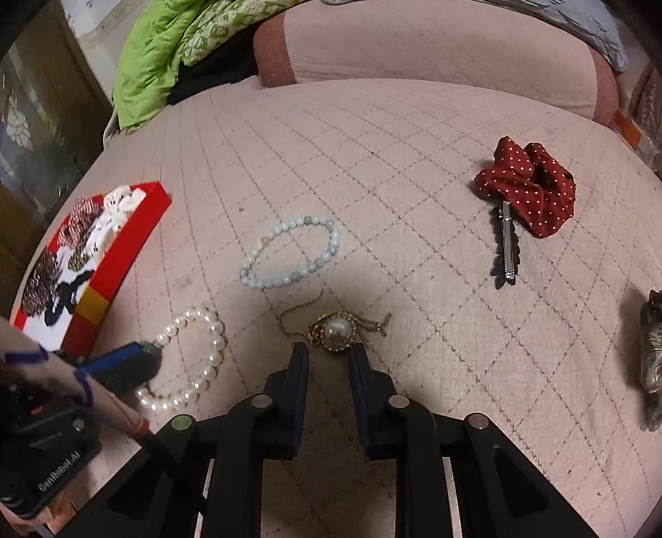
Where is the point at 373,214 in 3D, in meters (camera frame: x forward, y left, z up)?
(0.178, -0.030, 0.038)

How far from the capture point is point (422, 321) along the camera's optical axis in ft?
0.431

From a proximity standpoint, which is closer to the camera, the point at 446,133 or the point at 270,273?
the point at 270,273

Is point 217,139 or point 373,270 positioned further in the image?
point 217,139

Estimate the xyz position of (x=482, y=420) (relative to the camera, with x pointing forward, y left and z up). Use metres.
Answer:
(0.062, -0.048, -0.047)

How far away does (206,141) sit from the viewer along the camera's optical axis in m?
0.310

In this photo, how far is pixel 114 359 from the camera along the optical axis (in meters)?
0.110

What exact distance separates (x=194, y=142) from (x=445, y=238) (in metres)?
0.363

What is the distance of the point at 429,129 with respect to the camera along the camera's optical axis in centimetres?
23.3

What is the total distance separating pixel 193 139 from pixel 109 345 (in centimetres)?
31.8

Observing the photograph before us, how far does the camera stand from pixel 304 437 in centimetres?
10.6

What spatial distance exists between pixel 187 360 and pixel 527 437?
19.7 centimetres

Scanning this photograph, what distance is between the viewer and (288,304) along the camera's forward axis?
15.0 centimetres

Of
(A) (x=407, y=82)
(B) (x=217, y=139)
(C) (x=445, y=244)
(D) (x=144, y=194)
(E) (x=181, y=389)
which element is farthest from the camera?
(A) (x=407, y=82)

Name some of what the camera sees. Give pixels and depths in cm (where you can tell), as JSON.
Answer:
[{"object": "metal hair clip", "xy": [507, 248], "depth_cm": 14.0}, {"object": "pale blue bead bracelet", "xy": [290, 255]}, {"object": "gold pearl pendant", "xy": [337, 330], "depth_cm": 12.9}, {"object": "dark shiny scrunchie", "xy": [657, 351]}, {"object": "red dotted scrunchie", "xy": [530, 182], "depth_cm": 13.8}]

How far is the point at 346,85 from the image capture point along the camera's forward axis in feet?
1.138

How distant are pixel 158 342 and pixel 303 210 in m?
0.142

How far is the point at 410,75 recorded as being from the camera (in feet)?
1.203
